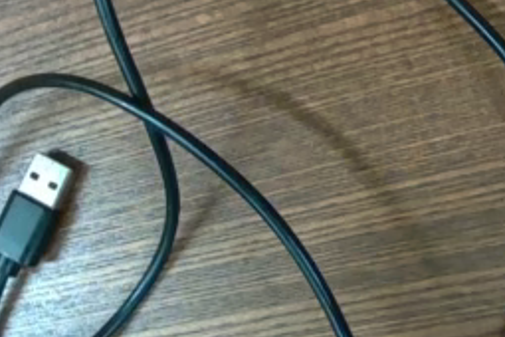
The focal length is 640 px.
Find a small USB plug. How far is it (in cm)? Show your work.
Pixel: (24, 228)
Edge pixels: (7, 265), (56, 162)
Size in the image = sqrt((56 - 7)**2 + (265 - 162)**2) = 114 px
Actual size ~ 3.2 cm
Distance from the camera = focal length * actual size / size in the image = 640 * 3.2 / 114 = 18.0 cm
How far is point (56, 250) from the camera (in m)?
0.182
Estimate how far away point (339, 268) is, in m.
0.170
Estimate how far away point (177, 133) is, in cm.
14.8
